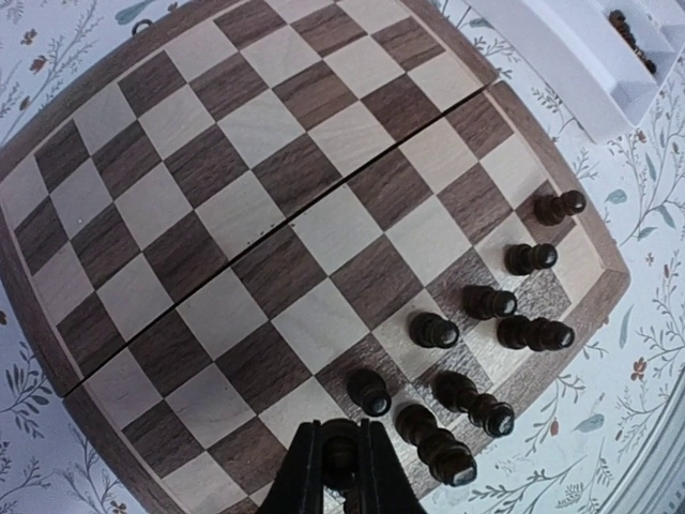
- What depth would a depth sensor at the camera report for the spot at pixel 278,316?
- Looks like 14.9cm.
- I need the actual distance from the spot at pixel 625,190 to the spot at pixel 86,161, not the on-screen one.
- About 33.7cm apart.
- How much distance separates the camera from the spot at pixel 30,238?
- 14.0cm or so.
